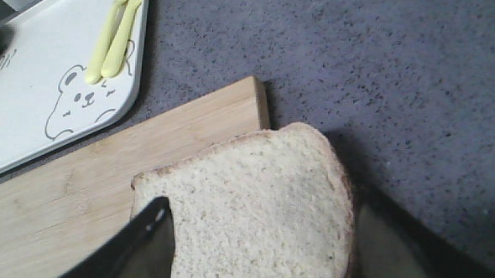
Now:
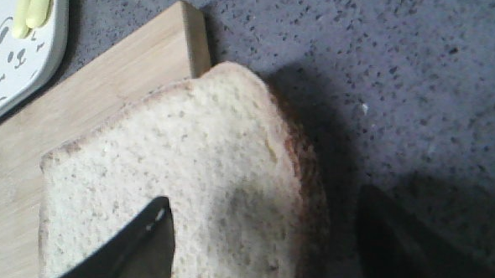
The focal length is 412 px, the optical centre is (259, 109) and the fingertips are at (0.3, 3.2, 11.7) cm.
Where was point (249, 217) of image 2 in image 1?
[313, 224]
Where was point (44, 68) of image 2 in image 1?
[121, 108]
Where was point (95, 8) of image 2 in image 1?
[166, 70]
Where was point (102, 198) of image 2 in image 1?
[191, 209]
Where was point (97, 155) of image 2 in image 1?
[187, 177]
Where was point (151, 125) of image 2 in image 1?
[236, 159]
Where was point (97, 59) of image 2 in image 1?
[176, 108]
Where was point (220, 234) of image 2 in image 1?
[291, 235]
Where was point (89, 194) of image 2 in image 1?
[179, 205]
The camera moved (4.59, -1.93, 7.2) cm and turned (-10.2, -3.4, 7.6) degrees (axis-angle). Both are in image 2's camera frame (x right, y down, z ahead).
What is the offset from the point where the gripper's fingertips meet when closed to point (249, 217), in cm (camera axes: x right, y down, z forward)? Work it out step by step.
Match in image 1: (313, 224)
Lens distortion: small
Corrected for the turn = (313, 224) rotated by (10.2, 3.4, -7.6) degrees = (346, 139)
Parallax in x = 346 - 249 = 97 px
Pixels from centre = 346 - 259 = 87 px
Depth = (focal length * move right - pixels from centre * move ahead) / parallax = (412 * 4.59 - 87 * 7.2) / 97 = (1891.08 - 626.4) / 97 = 1264.68 / 97 = 13.0 cm
Right of the camera = (x - centre x) * depth / focal length = (249 - 259) * 13.0 / 412 = -0.3 cm
Down from the camera = (y - centre y) * depth / focal length = (217 - 109) * 13.0 / 412 = 3.4 cm
From the fingertips = (right, down, depth) - fingertips = (-0.3, 3.4, 13.0) - (0.3, 3.2, 11.7) = (-0.6, 0.2, 1.3) cm
Between the fingers? maybe
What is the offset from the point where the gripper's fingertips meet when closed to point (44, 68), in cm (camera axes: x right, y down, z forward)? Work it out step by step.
Match in image 1: (121, 108)
Lens distortion: small
Corrected for the turn = (121, 108) rotated by (10.2, 3.4, -7.6) degrees = (142, 51)
Parallax in x = 142 - 44 = 98 px
Pixels from centre = 142 - 259 = -117 px
Depth = (focal length * move right - pixels from centre * move ahead) / parallax = (412 * 4.59 - (-117) * 7.2) / 98 = (1891.08 - (-842.4)) / 98 = 2733.48 / 98 = 27.9 cm
Right of the camera = (x - centre x) * depth / focal length = (44 - 259) * 27.9 / 412 = -14.6 cm
Down from the camera = (y - centre y) * depth / focal length = (68 - 109) * 27.9 / 412 = -2.8 cm
From the fingertips = (right, down, depth) - fingertips = (-14.6, -2.8, 27.9) - (0.3, 3.2, 11.7) = (-14.9, -6.0, 16.2) cm
Between the fingers? no
